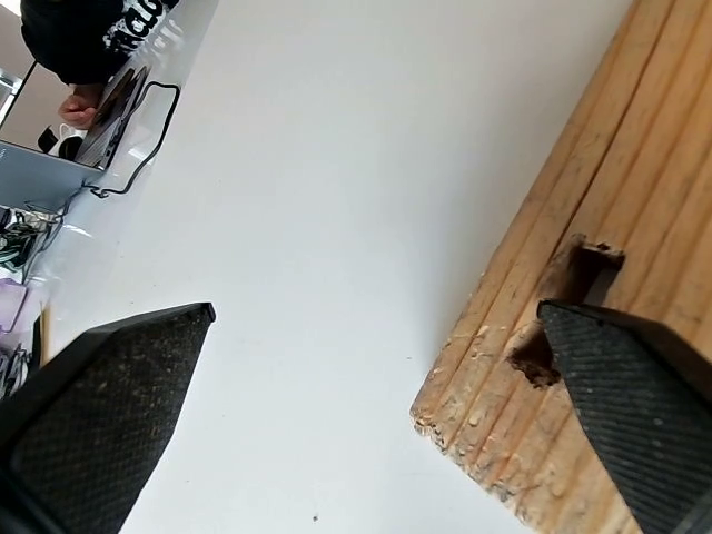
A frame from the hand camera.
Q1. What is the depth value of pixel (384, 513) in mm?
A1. 109 millimeters

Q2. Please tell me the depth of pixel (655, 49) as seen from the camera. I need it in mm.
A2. 88 millimeters

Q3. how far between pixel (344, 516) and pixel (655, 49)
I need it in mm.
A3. 169 millimeters

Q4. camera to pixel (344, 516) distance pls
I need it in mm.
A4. 117 millimeters

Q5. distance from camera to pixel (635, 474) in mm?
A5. 63 millimeters

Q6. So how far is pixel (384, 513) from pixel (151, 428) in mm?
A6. 77 millimeters

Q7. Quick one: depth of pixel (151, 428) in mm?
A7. 71 millimeters

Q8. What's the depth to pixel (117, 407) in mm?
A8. 62 millimeters

